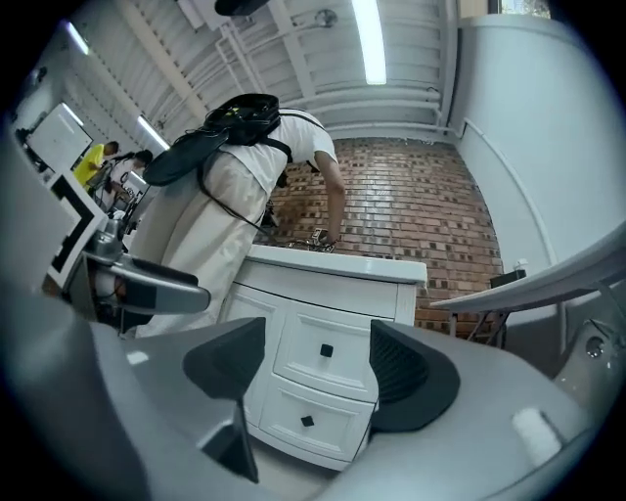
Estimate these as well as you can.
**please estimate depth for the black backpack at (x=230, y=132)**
Estimated at 40.1 cm.

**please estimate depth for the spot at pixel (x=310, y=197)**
Estimated at 134.2 cm.

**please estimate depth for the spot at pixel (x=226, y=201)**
Estimated at 41.8 cm.

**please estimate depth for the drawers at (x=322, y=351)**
Estimated at 33.1 cm.

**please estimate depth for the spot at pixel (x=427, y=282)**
Estimated at 73.5 cm.

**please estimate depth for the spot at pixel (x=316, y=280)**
Estimated at 43.4 cm.

